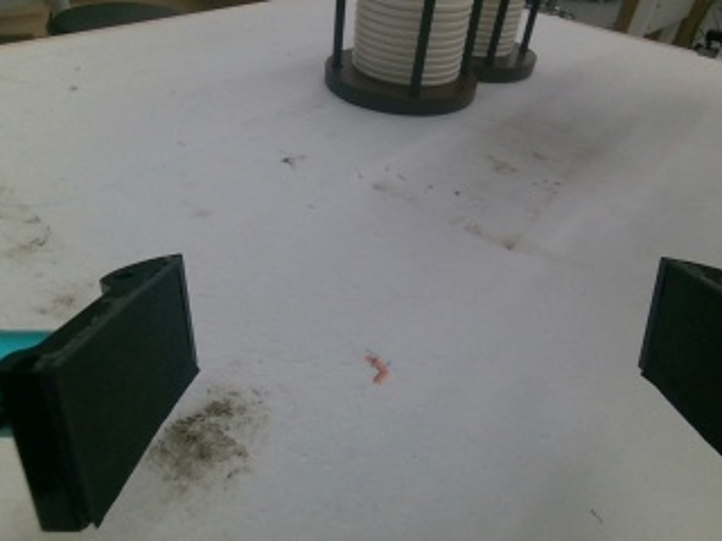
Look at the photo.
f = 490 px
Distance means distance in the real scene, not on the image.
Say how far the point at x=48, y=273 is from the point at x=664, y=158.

around 33.6 cm

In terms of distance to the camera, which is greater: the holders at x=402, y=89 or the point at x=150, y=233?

the holders at x=402, y=89

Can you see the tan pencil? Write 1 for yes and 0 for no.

0

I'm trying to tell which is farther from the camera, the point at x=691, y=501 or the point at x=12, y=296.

the point at x=12, y=296

